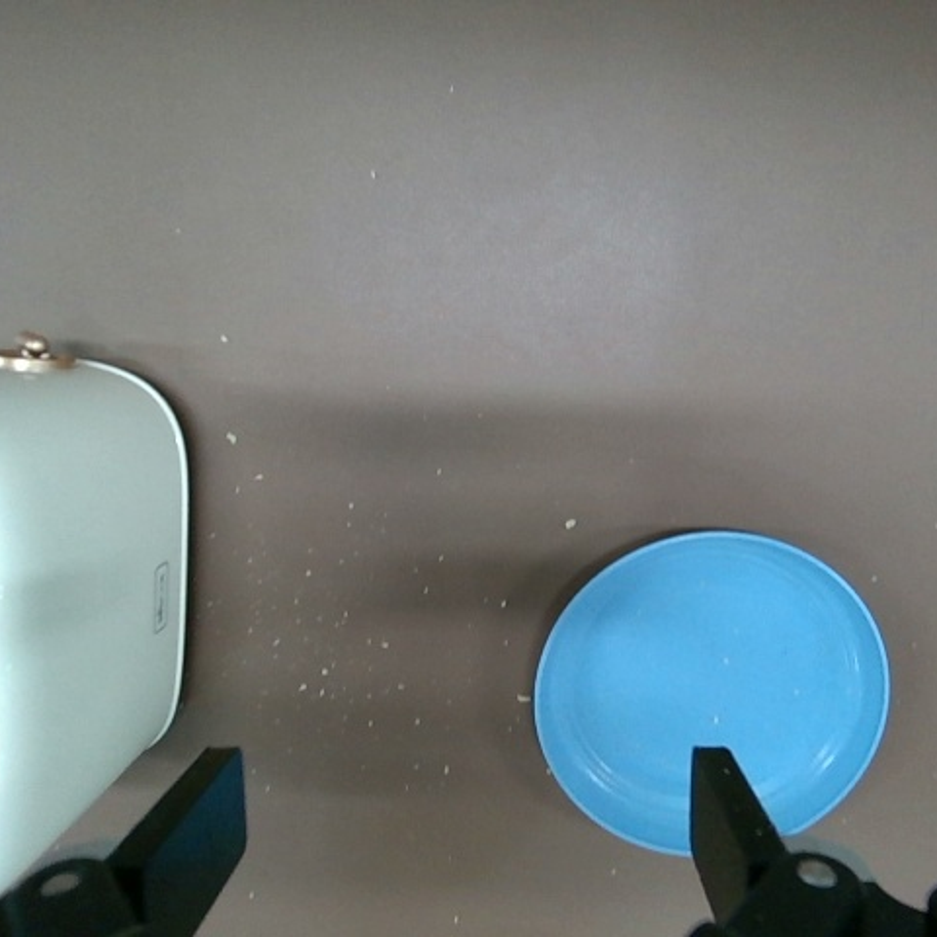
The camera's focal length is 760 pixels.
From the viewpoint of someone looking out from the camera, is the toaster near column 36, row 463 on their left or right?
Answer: left
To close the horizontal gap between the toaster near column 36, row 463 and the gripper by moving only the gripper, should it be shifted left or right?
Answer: left
